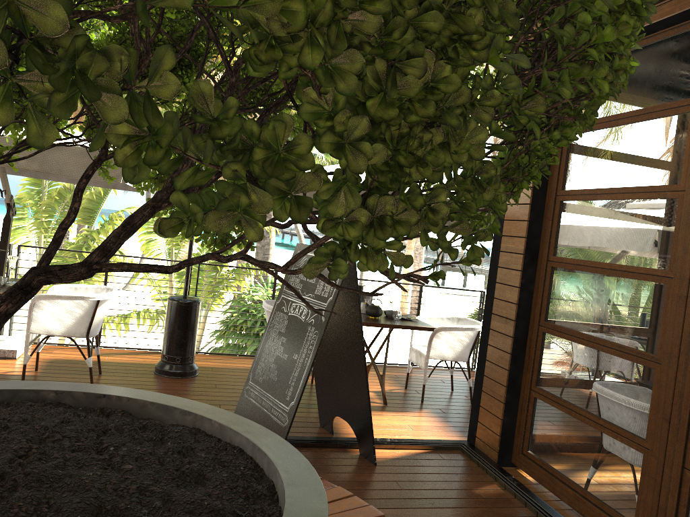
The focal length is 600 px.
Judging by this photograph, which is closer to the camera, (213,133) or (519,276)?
(213,133)

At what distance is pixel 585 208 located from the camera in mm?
3800

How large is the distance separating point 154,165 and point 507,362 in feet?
13.6

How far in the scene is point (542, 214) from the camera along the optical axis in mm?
4189

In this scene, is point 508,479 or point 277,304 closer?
point 508,479

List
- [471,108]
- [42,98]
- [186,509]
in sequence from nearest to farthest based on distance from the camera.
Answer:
[42,98] < [471,108] < [186,509]

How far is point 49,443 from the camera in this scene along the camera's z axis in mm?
1632

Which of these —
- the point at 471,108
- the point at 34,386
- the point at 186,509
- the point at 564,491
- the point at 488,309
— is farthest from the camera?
the point at 488,309

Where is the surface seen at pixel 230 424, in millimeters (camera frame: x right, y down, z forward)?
(-375, 583, 1963)

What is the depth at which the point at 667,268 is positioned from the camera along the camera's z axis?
10.2 feet

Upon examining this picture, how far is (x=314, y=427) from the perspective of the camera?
4563 mm

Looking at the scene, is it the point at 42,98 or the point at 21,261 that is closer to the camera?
the point at 42,98

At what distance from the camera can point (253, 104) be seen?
7.84ft

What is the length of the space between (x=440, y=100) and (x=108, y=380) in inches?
206

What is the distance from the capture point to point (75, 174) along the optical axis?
12.9 ft

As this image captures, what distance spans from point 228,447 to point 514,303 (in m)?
2.83

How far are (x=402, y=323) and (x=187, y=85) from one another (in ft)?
11.7

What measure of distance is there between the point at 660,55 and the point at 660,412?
1942 mm

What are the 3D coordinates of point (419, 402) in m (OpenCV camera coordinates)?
(0.70, 1.47, 5.64)

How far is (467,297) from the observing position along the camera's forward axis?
45.8 meters

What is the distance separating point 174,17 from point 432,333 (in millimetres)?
4084

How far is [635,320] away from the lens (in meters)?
3.30

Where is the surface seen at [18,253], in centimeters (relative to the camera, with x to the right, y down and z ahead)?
(-325, 6, 594)
